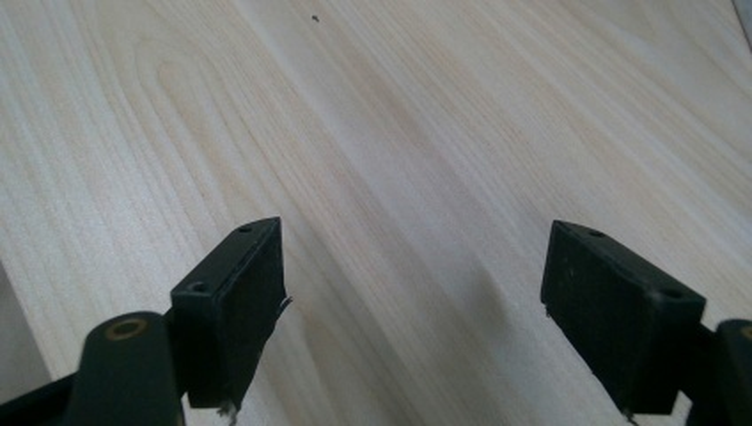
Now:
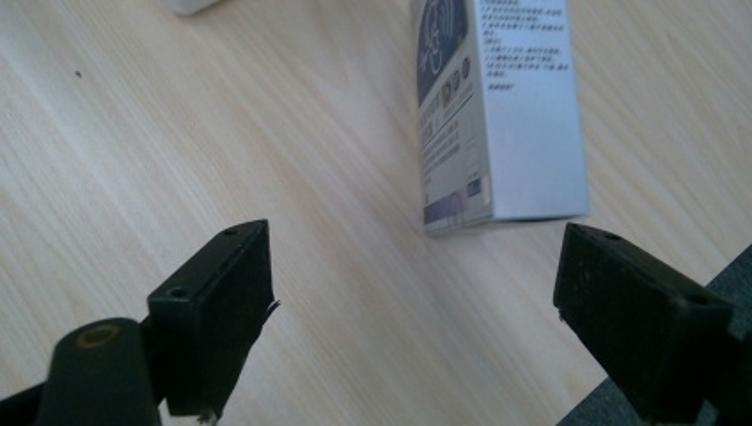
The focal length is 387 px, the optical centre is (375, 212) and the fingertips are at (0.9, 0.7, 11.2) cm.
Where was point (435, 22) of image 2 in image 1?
out of view
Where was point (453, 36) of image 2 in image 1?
out of view
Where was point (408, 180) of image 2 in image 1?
out of view
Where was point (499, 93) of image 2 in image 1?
out of view
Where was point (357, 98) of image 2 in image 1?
[669, 50]
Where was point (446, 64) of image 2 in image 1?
out of view
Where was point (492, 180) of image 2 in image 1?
out of view
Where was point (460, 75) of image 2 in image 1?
out of view
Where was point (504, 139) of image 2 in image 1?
out of view
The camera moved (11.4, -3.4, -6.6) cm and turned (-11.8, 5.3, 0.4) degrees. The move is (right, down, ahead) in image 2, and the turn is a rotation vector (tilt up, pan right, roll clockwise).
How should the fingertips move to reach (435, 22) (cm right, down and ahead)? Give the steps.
Same point in image 1: out of view, so can't triangulate
Depth ≈ 17.5 cm
Right of the camera = (x - centre x) * depth / focal length = (435 - 375) * 17.5 / 387 = 2.7 cm
Down from the camera = (y - centre y) * depth / focal length = (22 - 212) * 17.5 / 387 = -8.6 cm
From the fingertips = (right, down, depth) - fingertips = (2.7, -8.6, 17.5) - (0.9, 0.7, 11.2) = (1.8, -9.3, 6.3) cm
Would closing now pinch that exact spot? no
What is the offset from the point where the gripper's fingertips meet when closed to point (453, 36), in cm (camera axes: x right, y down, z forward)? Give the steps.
Same point in image 1: out of view, so can't triangulate
Depth ≈ 15.1 cm
Right of the camera = (x - centre x) * depth / focal length = (453 - 375) * 15.1 / 387 = 3.0 cm
Down from the camera = (y - centre y) * depth / focal length = (36 - 212) * 15.1 / 387 = -6.9 cm
From the fingertips = (right, down, depth) - fingertips = (3.0, -6.9, 15.1) - (0.9, 0.7, 11.2) = (2.1, -7.6, 3.9) cm
Would closing now pinch that exact spot? no
